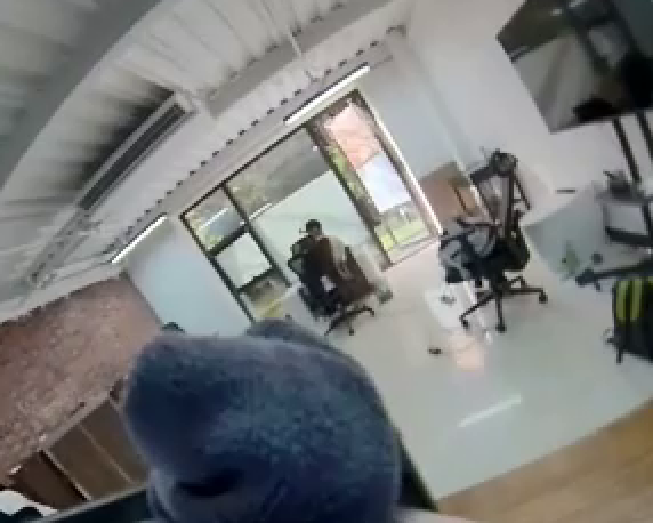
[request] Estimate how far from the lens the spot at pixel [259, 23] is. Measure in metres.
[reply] approx. 2.65 metres
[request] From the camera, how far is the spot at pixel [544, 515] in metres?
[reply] approx. 0.36 metres
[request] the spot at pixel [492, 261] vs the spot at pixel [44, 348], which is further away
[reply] the spot at pixel [44, 348]
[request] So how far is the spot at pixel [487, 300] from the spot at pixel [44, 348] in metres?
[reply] approx. 4.58 metres
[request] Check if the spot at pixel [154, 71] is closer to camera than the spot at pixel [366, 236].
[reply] yes
